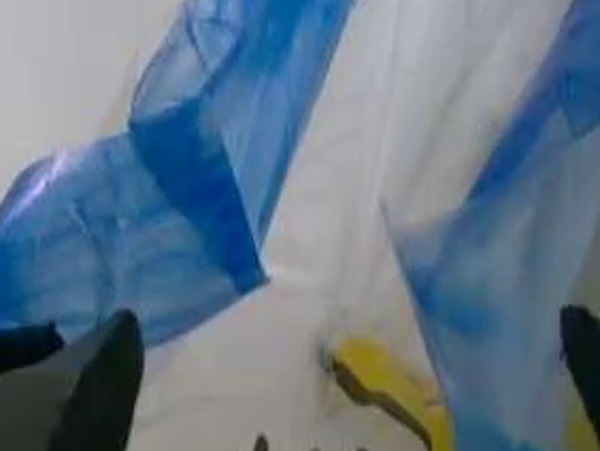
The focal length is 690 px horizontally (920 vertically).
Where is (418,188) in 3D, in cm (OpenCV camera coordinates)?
(5.8, -1.3, 34.6)

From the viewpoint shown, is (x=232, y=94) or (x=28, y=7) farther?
(x=28, y=7)

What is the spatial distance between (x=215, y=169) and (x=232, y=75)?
18 millimetres

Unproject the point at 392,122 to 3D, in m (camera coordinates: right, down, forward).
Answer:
(0.045, -0.036, 0.342)

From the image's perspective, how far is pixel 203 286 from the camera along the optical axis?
0.19 meters

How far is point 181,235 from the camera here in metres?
0.18

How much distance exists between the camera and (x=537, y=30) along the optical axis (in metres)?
0.28

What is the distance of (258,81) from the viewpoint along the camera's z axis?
7.21 inches

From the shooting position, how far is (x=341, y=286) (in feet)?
1.27

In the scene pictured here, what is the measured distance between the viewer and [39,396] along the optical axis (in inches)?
3.99

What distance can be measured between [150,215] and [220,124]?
0.085 ft

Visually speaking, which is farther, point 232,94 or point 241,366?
point 241,366

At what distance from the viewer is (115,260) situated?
18.3cm

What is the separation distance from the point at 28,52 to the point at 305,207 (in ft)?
0.67

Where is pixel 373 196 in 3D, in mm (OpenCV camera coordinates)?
(38, -10, 360)

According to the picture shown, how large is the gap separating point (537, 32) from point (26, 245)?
200 mm

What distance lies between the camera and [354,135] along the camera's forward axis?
0.35 m

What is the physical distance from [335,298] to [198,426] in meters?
0.15

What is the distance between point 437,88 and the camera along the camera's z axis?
0.33m

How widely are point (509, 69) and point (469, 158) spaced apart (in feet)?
0.13
